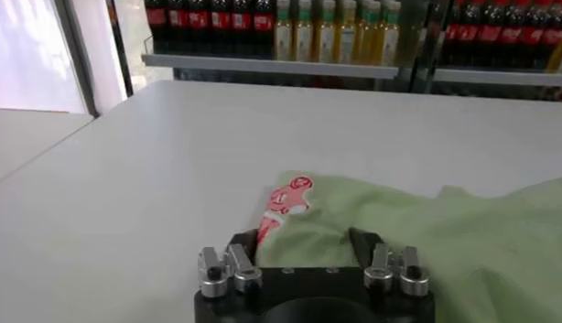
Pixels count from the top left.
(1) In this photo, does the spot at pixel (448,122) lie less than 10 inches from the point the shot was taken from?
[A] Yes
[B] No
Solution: B
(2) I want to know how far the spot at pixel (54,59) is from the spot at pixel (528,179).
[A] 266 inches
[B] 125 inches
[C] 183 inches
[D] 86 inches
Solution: D
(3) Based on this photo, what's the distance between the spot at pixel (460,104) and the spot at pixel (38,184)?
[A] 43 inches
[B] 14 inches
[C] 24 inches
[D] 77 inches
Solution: C
